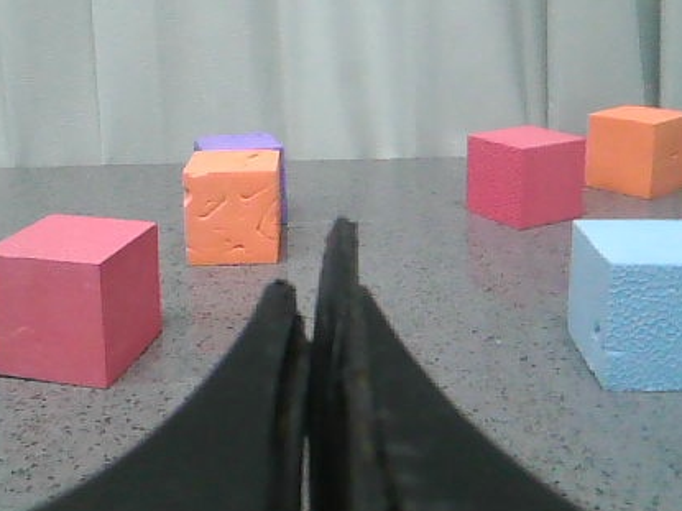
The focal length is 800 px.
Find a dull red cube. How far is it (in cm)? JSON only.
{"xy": [73, 280], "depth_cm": 36.2}
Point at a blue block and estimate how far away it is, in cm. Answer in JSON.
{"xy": [658, 288], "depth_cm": 34.8}
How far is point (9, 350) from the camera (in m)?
0.379
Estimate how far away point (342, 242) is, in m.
0.132
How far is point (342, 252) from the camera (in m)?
0.128
